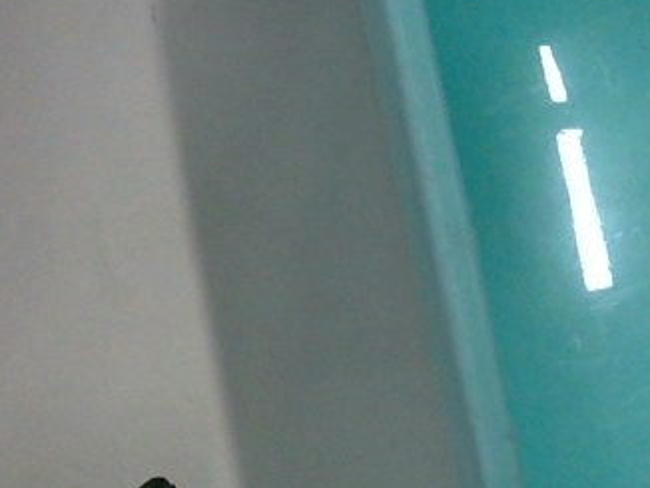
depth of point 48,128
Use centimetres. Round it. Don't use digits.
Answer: eighteen centimetres
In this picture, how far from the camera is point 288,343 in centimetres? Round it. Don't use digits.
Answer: eighteen centimetres
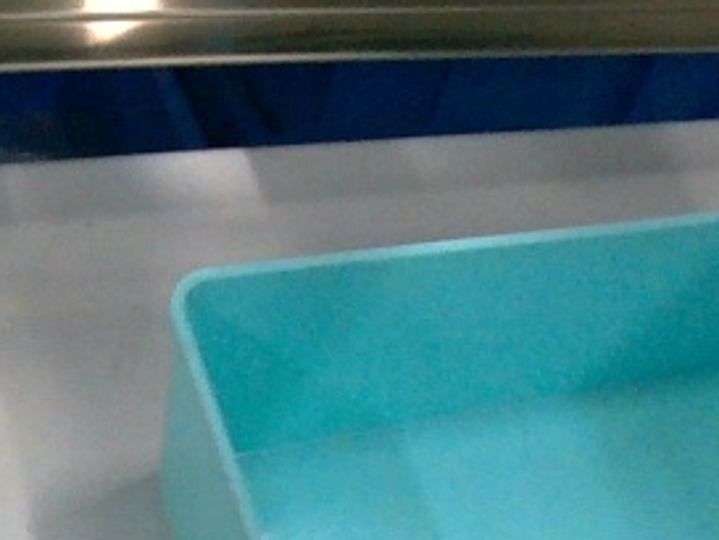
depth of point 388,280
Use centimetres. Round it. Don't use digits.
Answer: thirty-two centimetres
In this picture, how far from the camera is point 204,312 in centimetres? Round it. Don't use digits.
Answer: thirty centimetres
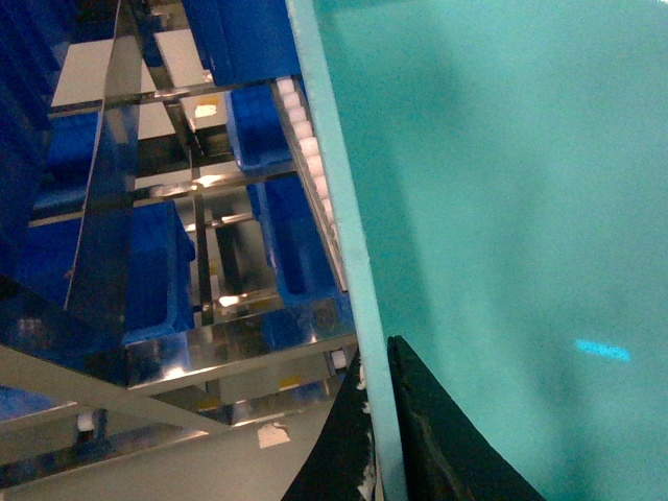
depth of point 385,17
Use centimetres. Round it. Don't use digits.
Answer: eighteen centimetres
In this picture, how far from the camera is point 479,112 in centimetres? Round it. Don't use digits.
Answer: eighteen centimetres
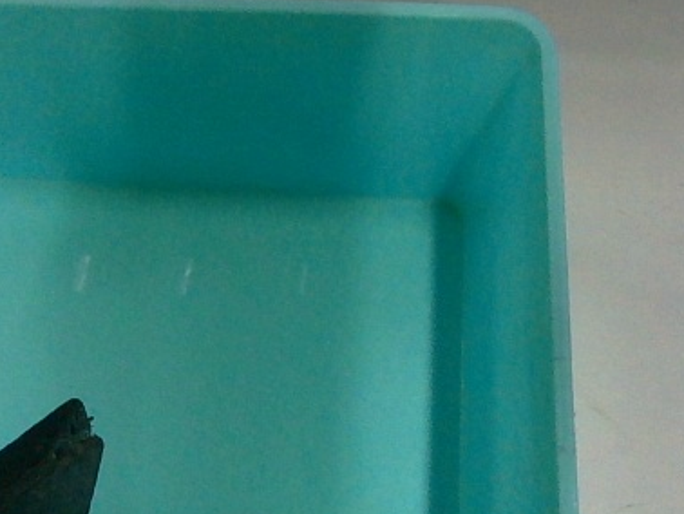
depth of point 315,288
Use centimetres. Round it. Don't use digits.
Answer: twenty-seven centimetres
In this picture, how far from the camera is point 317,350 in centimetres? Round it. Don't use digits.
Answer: twenty-six centimetres
